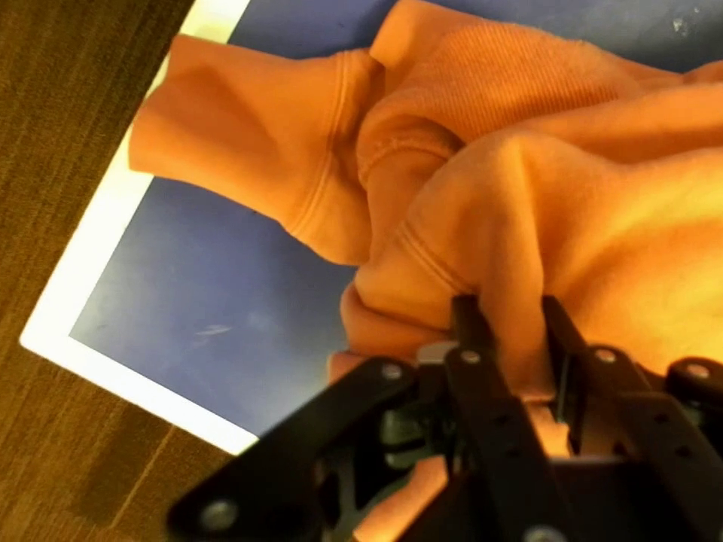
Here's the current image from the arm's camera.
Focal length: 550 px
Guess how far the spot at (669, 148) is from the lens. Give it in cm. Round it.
16

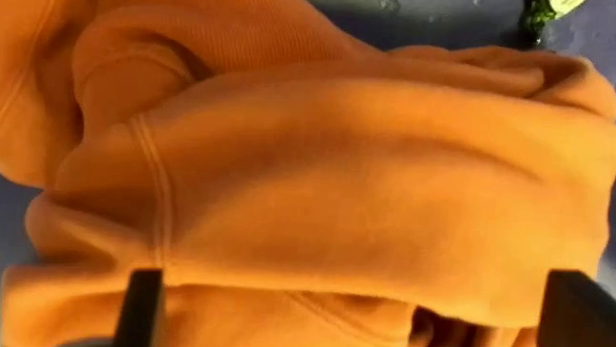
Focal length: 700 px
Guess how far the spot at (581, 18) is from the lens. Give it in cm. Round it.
38

